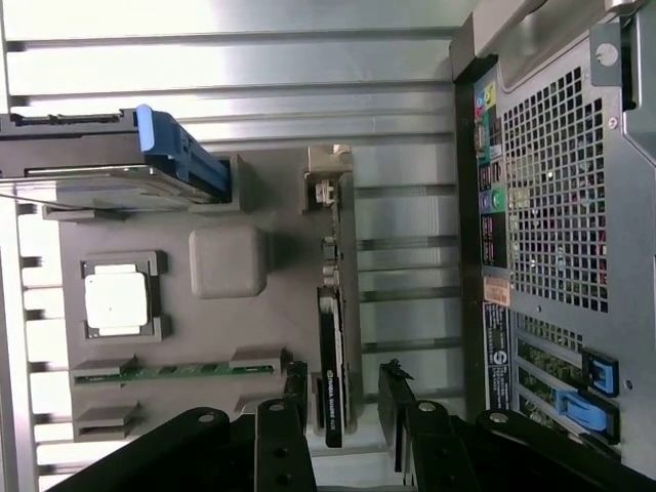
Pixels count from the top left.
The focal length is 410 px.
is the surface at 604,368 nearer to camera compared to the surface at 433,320 Yes
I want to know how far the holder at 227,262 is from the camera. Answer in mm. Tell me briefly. 159 mm from the camera.
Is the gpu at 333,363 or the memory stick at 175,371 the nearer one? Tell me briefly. Pretty sure it's the gpu.
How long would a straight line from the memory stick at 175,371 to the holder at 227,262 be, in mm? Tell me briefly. I get 162 mm.
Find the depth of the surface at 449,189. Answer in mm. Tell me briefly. I'd estimate 309 mm.
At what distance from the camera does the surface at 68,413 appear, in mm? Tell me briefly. 306 mm, roughly.
